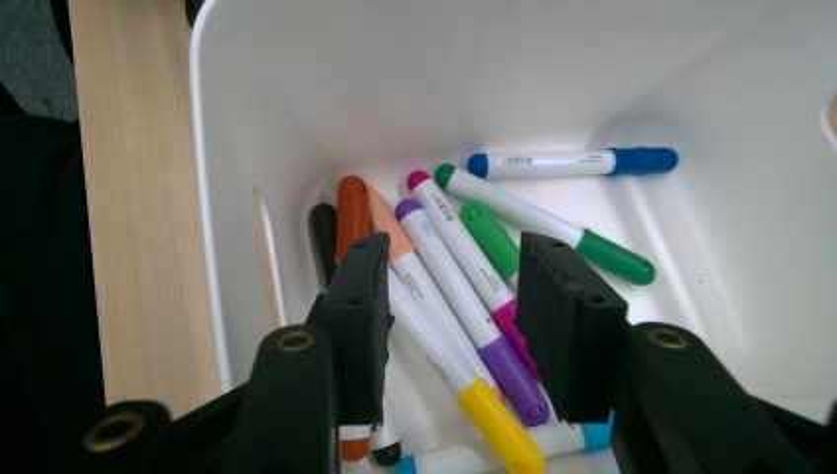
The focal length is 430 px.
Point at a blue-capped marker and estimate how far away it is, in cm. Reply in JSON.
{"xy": [640, 160], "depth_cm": 25.9}
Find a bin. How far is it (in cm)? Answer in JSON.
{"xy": [370, 89], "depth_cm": 17.9}
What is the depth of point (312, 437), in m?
0.050
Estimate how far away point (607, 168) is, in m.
0.258
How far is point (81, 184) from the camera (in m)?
0.288
